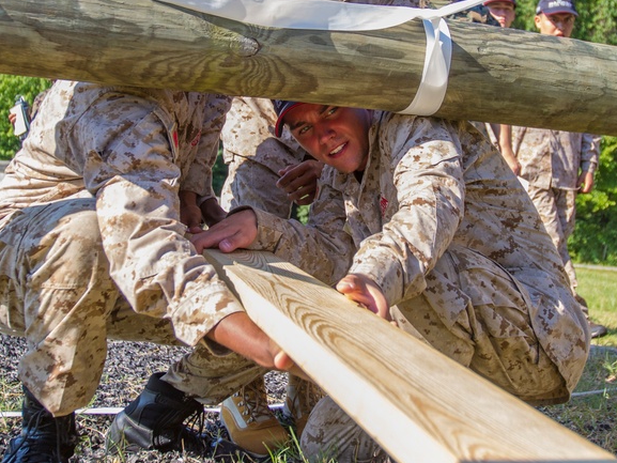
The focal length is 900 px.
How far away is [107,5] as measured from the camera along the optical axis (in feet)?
7.28

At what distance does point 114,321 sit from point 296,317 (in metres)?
1.18

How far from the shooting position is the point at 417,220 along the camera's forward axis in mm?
2403

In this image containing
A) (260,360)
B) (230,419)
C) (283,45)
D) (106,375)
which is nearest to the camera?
(260,360)

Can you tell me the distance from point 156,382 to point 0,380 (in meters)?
1.03

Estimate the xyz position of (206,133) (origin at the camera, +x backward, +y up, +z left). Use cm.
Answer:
(-321, 35, 36)

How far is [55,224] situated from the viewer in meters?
2.59

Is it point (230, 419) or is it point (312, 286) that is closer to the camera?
point (312, 286)

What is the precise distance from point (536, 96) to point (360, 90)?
1.86 ft

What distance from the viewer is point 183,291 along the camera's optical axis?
2.18m

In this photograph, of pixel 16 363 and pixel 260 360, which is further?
pixel 16 363

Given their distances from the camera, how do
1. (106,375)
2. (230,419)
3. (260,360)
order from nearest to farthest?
(260,360) → (230,419) → (106,375)

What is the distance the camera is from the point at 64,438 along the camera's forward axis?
2659 mm

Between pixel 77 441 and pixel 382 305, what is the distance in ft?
3.80

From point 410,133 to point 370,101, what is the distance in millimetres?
195

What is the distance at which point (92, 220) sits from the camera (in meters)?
2.57

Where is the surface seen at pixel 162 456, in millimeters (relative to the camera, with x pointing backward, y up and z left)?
(-2992, -730, 477)

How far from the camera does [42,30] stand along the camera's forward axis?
2174 millimetres

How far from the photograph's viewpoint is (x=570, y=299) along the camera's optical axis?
2951mm

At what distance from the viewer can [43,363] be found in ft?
8.38

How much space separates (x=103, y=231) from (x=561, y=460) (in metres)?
1.48

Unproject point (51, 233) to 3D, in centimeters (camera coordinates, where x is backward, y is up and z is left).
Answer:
(-257, -1, 73)

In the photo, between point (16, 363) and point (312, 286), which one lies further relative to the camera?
point (16, 363)
